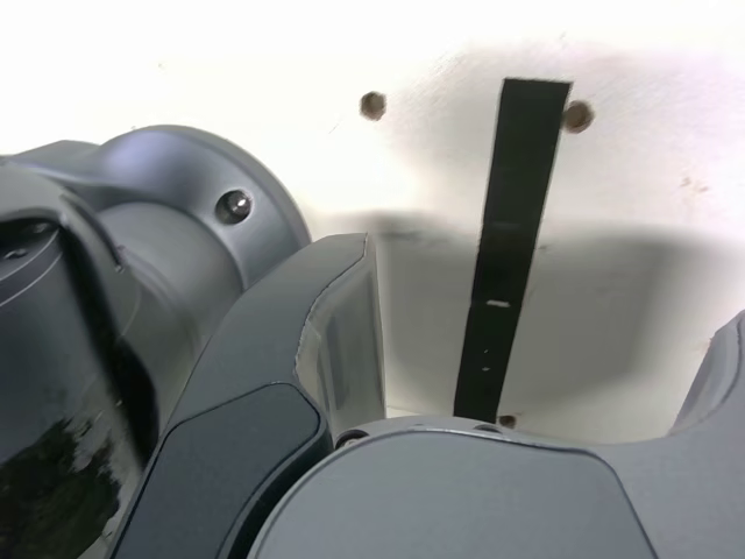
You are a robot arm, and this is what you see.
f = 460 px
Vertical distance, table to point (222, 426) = 11.3 cm.
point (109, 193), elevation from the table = 2.9 cm.
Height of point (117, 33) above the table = 0.0 cm.
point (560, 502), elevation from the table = 11.9 cm.
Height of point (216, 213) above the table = 2.0 cm.
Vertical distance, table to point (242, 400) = 10.8 cm.
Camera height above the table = 15.4 cm.
